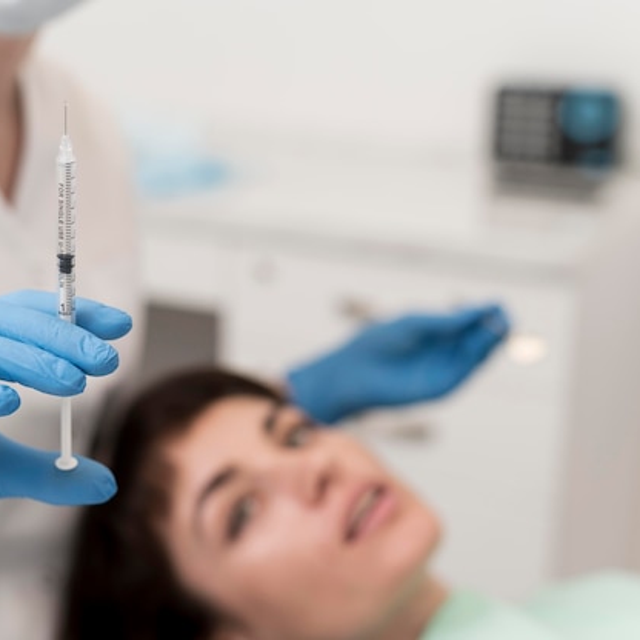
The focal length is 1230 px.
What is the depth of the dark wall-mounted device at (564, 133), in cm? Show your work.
Opposite edges: (493, 138), (618, 138)
Real size ≈ 18.0 cm
Size in pixels = 618 − 493 = 125 px
Distance = focal length × real size ÷ size in pixels = 1230 × 18.0 ÷ 125 = 177.1 cm
